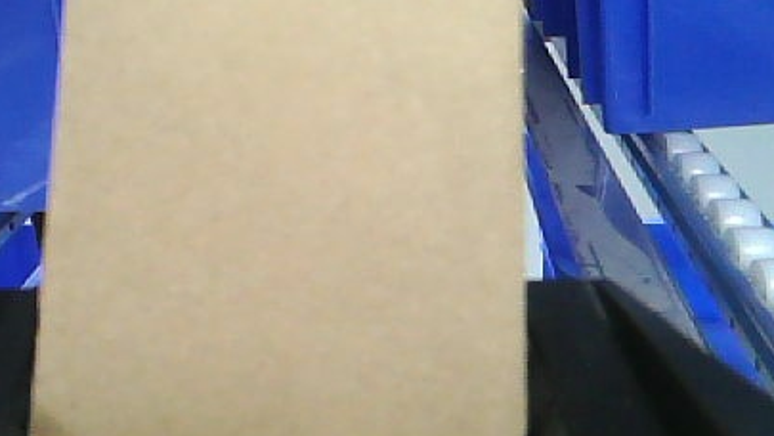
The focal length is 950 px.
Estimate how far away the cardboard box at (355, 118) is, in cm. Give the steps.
True size ≈ 4.4 cm
Edge pixels: (58, 118), (522, 118)
Size in pixels = 522 - 58 = 464 px
Distance = focal length * true size / size in pixels = 950 * 4.4 / 464 = 9.0 cm
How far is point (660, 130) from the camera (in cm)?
62.6
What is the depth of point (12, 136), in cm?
59.4
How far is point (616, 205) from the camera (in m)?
0.488
